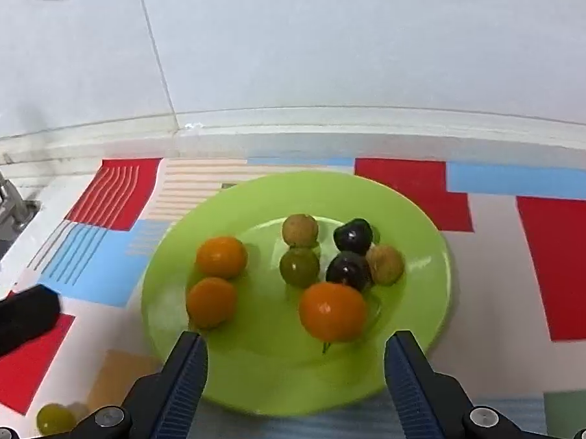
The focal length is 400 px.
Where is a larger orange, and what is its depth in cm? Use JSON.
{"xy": [331, 311], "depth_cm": 22.6}
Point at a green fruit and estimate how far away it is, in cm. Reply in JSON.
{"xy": [298, 267], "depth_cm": 27.2}
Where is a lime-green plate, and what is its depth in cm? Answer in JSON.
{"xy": [266, 364], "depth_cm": 23.9}
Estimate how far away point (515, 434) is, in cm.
6.6
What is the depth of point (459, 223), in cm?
31.7
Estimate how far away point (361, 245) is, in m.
0.285
